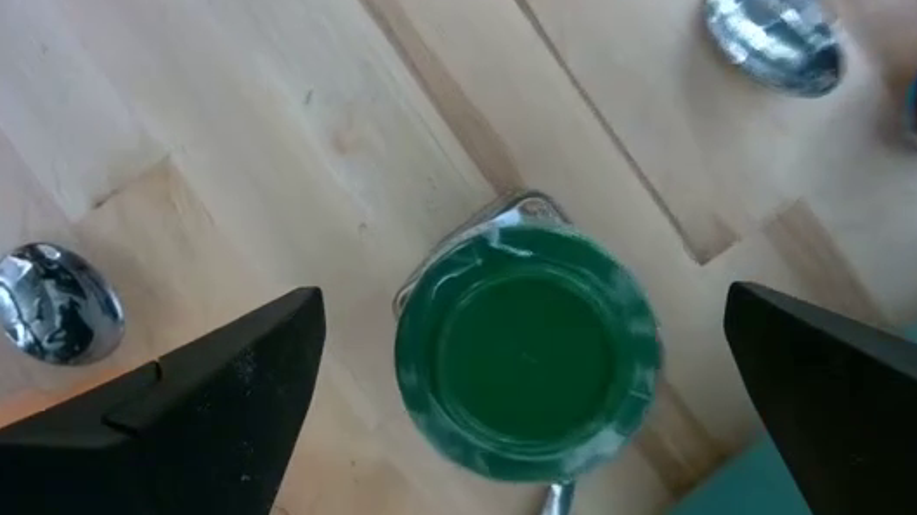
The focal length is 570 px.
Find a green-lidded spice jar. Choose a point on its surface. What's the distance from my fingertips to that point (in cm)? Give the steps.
Where the fingertips would meet: at (540, 316), depth ≈ 10.9 cm
Green-lidded spice jar: at (526, 347), depth ≈ 9.3 cm
Ahead = object depth - fingertip depth = 9.3 - 10.9 = -1.6 cm
Right of the fingertips ≈ -0.4 cm
Down from the fingertips ≈ 0.2 cm
Total distance = √(ahead² + right² + down²) = √((-1.6)² + (-0.4)² + 0.2²) = 1.7 cm
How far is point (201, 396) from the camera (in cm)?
6.8
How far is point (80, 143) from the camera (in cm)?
20.0
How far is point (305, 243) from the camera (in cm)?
20.1
